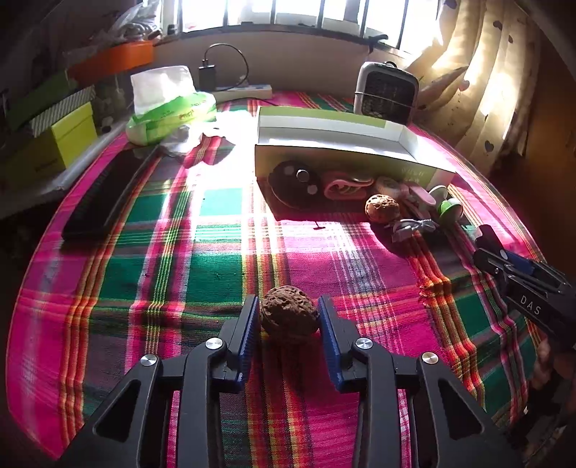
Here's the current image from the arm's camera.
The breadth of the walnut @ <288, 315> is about 2.7 centimeters.
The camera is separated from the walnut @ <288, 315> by 10.1 centimeters.
